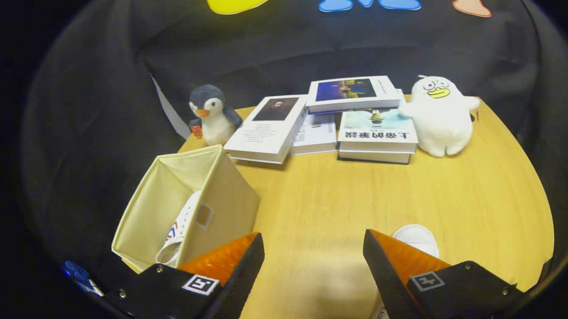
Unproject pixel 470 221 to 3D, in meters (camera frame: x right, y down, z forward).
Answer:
(0.332, 0.135, 0.228)

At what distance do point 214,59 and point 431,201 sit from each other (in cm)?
95.0

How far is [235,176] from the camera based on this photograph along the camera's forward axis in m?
0.348

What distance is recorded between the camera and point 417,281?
58 millimetres

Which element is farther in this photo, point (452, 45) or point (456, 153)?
point (452, 45)

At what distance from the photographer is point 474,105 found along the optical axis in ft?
0.887

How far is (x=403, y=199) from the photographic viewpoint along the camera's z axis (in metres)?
0.323

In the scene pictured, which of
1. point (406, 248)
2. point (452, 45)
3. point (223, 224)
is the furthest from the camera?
point (452, 45)

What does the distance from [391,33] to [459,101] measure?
0.417 metres

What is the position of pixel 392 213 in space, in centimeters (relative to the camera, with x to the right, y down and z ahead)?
(19.4, 11.5, 31.4)

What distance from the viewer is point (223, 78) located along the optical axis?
81.5cm

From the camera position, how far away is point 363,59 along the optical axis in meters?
0.609

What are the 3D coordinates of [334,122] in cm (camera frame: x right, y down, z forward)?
(13.3, -11.7, 52.1)

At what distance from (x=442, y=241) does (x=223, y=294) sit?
348mm

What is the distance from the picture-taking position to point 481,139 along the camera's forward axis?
326 millimetres

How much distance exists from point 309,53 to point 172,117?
0.877 meters

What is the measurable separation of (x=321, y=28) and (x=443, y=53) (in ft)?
1.519

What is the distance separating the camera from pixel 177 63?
2.551ft

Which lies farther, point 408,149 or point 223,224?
point 408,149

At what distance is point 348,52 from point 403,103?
37.1 cm

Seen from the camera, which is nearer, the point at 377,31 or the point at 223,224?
the point at 223,224

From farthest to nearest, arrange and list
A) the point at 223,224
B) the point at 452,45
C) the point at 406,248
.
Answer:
the point at 452,45 > the point at 223,224 > the point at 406,248

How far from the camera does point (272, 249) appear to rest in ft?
1.132
